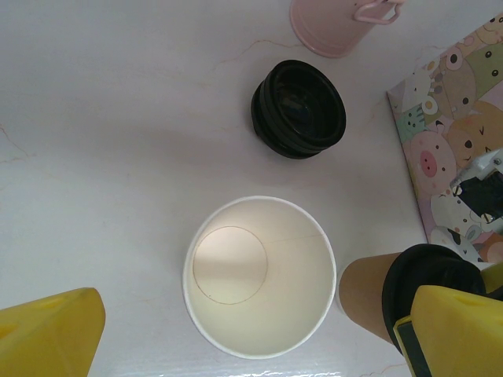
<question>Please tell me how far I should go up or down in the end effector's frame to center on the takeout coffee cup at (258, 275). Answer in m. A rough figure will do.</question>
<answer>0.10 m down</answer>
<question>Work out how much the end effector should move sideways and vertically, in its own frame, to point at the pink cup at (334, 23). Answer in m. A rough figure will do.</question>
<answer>0.08 m right; 0.09 m up</answer>
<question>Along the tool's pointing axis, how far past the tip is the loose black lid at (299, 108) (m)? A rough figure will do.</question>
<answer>~0.23 m</answer>
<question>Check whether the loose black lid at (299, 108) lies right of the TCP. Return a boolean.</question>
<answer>true</answer>
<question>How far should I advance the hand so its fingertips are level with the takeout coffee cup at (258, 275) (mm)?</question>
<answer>~130 mm</answer>
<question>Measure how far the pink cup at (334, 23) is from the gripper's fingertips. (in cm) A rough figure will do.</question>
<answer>~31 cm</answer>
